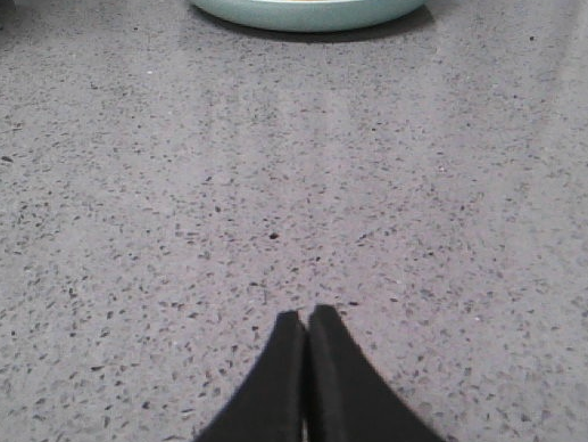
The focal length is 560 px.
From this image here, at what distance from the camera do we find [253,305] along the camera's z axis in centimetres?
17.9

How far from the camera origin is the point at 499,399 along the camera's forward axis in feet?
0.50

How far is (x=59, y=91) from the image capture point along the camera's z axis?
29.6 centimetres

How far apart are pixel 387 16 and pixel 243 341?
24.9 cm

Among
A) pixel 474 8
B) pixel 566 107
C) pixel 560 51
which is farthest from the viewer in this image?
pixel 474 8

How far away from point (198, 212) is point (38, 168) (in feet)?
0.26

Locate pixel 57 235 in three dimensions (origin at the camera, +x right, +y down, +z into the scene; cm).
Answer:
(-8.6, 0.5, 20.8)

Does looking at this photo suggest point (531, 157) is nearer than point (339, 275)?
No

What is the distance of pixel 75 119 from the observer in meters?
0.27

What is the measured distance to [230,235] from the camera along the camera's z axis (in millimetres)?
206

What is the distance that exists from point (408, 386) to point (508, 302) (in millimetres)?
48

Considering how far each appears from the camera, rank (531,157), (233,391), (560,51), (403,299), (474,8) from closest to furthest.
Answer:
(233,391)
(403,299)
(531,157)
(560,51)
(474,8)

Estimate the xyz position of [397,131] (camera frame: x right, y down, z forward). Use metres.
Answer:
(0.049, -0.042, 0.260)

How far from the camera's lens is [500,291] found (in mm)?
182

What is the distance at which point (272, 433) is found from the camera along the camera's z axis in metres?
0.07

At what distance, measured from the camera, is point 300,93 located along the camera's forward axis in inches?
11.46

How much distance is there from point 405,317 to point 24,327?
117 mm

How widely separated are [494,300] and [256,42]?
0.23m

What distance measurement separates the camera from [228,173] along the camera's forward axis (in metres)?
0.24

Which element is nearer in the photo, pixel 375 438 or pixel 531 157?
pixel 375 438

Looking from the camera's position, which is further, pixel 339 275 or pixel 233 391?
pixel 339 275

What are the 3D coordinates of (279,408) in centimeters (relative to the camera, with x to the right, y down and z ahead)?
(-0.2, 2.6, 7.8)

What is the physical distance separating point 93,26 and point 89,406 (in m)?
0.29
